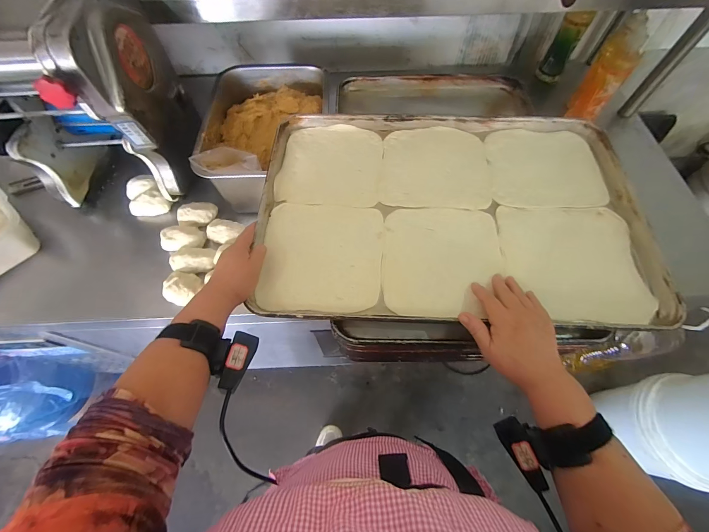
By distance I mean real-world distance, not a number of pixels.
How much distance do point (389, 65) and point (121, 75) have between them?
2.490 feet

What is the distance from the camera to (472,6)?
627mm

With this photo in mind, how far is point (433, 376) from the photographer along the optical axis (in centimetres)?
129.6

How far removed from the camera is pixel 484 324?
0.389m

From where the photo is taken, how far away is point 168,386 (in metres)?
0.293

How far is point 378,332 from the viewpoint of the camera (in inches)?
18.39

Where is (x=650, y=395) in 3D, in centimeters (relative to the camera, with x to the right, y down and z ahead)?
(90.1, 39.3, 93.8)

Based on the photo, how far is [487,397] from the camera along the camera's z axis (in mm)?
1221

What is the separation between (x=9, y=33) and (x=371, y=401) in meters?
1.389

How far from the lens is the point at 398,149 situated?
58.1cm

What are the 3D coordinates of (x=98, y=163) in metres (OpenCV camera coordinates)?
(-0.640, -0.256, 0.772)

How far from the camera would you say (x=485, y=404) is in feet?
4.006

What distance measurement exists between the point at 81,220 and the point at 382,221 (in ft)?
2.452

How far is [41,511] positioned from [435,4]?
0.885 meters

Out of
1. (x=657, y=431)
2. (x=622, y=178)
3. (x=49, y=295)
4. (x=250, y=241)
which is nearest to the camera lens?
(x=250, y=241)

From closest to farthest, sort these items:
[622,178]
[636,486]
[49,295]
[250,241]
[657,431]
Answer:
[636,486]
[250,241]
[622,178]
[49,295]
[657,431]

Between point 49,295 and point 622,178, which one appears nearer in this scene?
point 622,178

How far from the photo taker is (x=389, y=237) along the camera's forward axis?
490 mm

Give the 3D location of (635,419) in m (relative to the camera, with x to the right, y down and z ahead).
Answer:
(0.876, 0.478, 0.963)

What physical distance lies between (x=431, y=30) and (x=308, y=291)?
35.78 inches

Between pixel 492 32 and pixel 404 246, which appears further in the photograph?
pixel 492 32

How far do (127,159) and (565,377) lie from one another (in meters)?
1.001

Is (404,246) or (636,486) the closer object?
(636,486)
